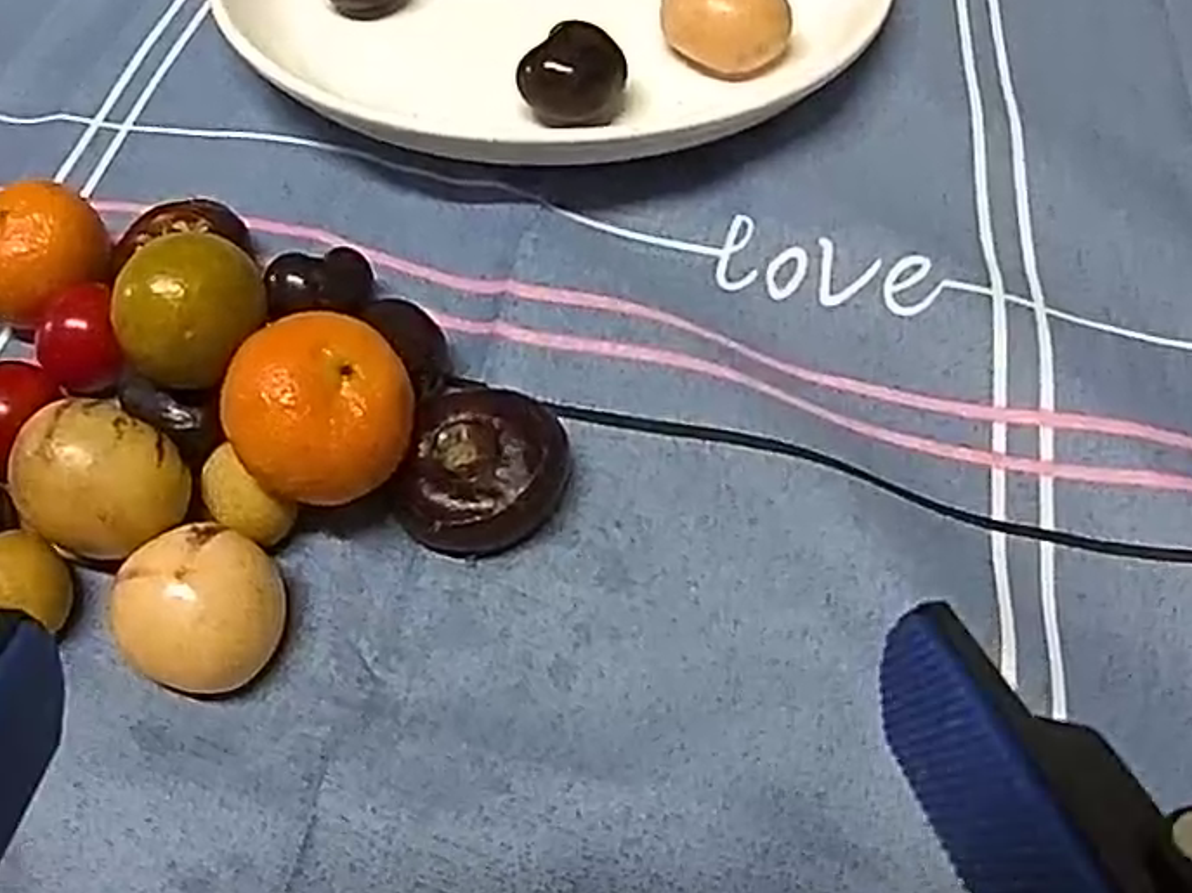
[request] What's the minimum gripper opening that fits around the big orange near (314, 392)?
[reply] For the big orange near (314, 392), the width is 4.3 centimeters.
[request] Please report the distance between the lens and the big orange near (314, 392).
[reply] The big orange near (314, 392) lies at roughly 23.4 centimeters from the camera.
